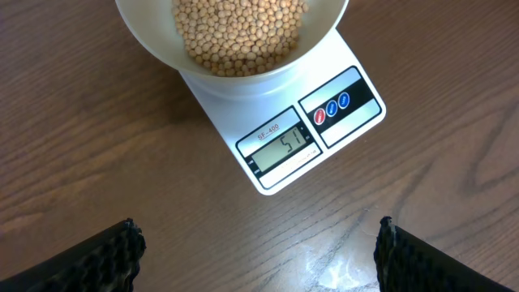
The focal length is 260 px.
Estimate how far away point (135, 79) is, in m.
0.276
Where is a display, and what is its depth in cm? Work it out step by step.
Position in the image: (289, 142)
Edges: (257, 164), (301, 135)
Size in the image = sqrt((301 - 257)^2 + (164 - 135)^2) = 53 px
True size: about 5.1 cm
Depth = focal length * true size / size in the image = 260 * 5.1 / 53 = 25.0 cm
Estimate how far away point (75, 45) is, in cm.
27.8
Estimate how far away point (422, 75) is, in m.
0.278
